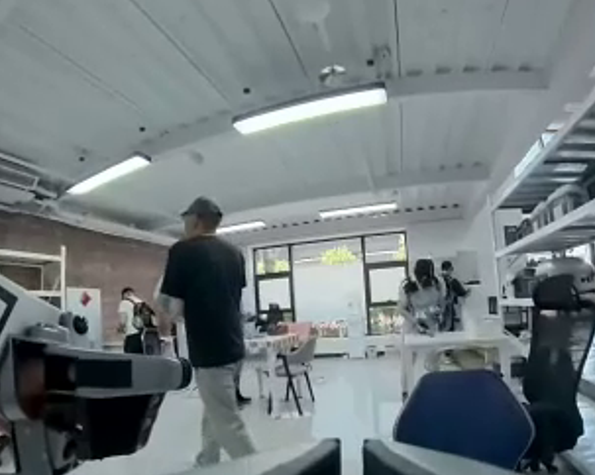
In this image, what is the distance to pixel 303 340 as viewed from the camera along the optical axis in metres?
3.328

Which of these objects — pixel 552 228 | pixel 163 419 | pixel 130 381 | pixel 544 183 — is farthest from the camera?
pixel 163 419

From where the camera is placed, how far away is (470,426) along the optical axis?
72.6 cm

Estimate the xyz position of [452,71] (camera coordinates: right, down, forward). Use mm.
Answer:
(1225, -1445, 2187)

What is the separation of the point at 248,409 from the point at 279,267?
245.9cm

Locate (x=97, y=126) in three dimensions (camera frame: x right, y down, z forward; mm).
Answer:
(-1995, -1154, 2756)

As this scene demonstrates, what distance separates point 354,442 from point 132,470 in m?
1.782

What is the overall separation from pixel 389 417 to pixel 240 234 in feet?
12.656

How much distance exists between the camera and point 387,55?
2.129 meters

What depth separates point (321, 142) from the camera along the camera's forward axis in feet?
11.073

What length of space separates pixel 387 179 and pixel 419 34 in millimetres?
2351

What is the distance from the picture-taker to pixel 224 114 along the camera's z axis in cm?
283.6

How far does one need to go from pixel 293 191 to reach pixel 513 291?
331.4cm

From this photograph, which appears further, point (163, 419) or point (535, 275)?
point (163, 419)

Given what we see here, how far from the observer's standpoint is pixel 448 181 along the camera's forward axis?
383.6cm

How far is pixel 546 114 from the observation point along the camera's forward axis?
2098 mm

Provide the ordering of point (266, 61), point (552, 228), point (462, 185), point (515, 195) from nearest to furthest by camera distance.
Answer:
point (552, 228)
point (515, 195)
point (266, 61)
point (462, 185)

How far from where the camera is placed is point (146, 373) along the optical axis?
0.189 meters

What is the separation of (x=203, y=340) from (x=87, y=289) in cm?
331.3

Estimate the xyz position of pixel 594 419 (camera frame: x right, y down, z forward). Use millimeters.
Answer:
(2018, 1165, 1158)

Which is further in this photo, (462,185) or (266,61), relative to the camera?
(462,185)

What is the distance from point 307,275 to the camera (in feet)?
15.735

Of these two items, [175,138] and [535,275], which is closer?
[535,275]
